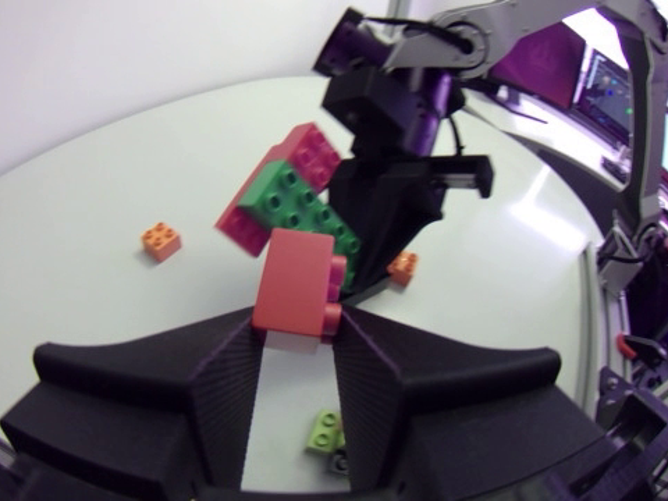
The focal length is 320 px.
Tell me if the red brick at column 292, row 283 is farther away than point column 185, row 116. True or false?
False.
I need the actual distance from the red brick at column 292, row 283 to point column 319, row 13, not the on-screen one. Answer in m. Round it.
They're about 1.06 m apart.
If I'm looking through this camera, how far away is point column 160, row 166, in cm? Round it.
40 cm.
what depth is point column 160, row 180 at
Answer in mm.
It's roughly 380 mm from the lens.
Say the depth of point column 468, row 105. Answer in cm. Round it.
About 100 cm from the camera.
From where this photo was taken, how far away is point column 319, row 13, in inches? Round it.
The depth is 32 in.
